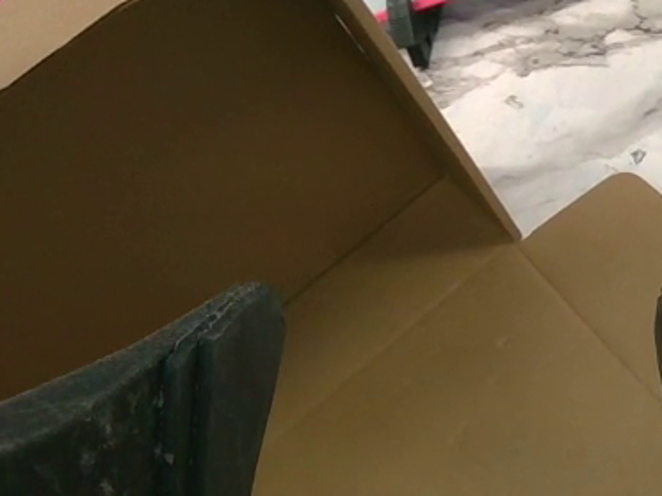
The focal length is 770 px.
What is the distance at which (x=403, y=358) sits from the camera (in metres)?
0.329

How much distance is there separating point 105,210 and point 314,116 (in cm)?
8.6

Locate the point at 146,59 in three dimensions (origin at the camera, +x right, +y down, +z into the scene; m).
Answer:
(-0.061, -0.065, 0.279)

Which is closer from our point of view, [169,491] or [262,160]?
[169,491]

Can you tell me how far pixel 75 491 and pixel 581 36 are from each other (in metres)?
0.349

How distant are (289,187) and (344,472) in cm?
12.0

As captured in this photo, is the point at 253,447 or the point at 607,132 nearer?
the point at 253,447

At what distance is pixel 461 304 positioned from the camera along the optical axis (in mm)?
327

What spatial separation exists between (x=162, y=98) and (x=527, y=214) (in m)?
0.156

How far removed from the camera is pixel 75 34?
0.213m

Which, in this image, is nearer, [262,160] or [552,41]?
[262,160]

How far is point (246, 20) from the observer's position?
280mm

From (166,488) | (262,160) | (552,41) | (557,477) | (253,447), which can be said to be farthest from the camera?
(552,41)

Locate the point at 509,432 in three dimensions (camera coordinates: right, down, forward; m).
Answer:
(0.066, 0.069, 0.284)

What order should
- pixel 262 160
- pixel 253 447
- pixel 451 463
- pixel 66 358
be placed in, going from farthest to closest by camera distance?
pixel 66 358, pixel 262 160, pixel 451 463, pixel 253 447

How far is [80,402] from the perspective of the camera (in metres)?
0.096

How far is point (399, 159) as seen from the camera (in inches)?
13.91

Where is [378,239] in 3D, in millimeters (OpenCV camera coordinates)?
(24, -4, 375)

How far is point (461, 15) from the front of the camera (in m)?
0.435

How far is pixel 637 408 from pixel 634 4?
21.3 cm

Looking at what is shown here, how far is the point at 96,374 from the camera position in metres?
0.108

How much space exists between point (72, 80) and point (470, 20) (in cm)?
23.3

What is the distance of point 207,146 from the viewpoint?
12.10 inches
